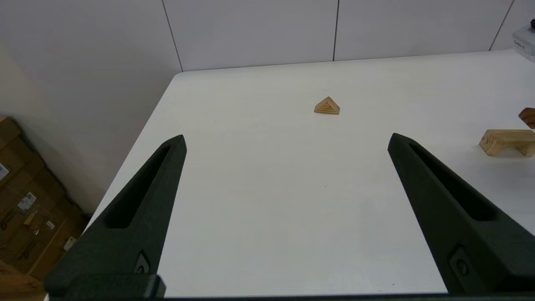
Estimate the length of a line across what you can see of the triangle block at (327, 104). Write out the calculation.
Physical size: about 4.1 cm
Endpoints: (317, 104), (338, 106)
Apparent size = sqrt((338 - 317)^2 + (106 - 104)^2) = 21 px
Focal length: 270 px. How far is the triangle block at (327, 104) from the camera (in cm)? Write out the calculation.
Depth = focal length * physical size / apparent size = 270 * 4.1 / 21 = 52.7 cm
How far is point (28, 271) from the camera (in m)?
0.950
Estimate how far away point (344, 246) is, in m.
0.309
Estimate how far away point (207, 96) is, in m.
0.602
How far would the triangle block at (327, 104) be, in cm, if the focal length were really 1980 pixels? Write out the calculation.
Depth = focal length * physical size / apparent size = 1980 * 4.1 / 21 = 386.6 cm
